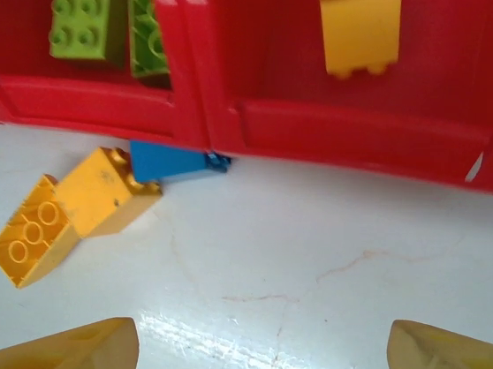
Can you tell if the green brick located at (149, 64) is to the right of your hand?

No

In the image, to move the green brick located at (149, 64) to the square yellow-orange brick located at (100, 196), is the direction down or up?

Down

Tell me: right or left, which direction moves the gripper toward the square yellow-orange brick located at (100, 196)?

Left

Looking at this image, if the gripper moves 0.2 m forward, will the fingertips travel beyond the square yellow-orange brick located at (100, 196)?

Yes

